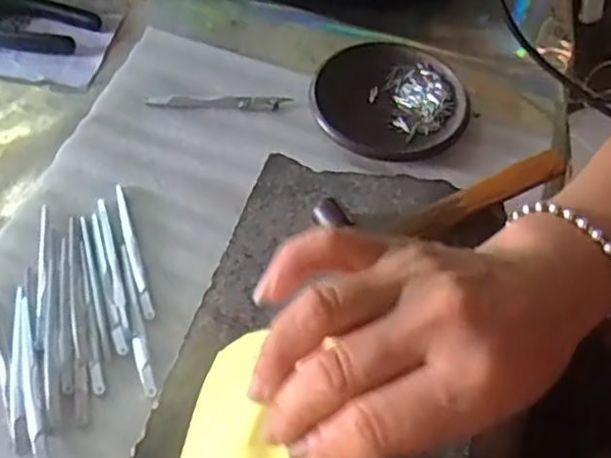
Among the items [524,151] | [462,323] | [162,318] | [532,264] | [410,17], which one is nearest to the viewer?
[462,323]

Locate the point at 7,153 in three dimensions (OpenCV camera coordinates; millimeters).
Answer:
(-211, -54, 491)

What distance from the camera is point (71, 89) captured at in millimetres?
524

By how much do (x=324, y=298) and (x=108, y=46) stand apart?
15.36 inches

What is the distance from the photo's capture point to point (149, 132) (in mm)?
503

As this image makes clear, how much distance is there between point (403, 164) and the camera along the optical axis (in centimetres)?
47.9

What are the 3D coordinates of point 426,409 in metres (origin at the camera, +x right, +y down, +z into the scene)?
(0.039, 0.058, 0.226)

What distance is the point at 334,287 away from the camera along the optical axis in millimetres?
244

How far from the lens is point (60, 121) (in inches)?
20.00

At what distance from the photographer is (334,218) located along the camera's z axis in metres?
0.380

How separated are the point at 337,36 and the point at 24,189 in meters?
0.274

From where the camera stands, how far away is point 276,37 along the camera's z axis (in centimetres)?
56.4

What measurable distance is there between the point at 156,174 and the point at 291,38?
6.82 inches

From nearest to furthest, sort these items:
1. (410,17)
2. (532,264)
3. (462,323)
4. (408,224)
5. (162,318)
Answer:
(462,323)
(532,264)
(408,224)
(162,318)
(410,17)

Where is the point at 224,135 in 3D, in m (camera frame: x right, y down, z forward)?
(-0.059, -0.067, 0.499)

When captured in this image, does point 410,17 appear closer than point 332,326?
No

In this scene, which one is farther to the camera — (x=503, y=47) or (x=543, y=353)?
(x=503, y=47)

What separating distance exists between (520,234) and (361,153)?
0.641ft

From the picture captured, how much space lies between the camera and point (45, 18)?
55.9 centimetres

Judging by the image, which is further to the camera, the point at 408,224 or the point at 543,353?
the point at 408,224

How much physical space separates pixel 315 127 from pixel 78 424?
251 mm

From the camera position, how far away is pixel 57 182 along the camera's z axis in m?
0.475

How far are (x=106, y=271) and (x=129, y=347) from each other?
55 mm
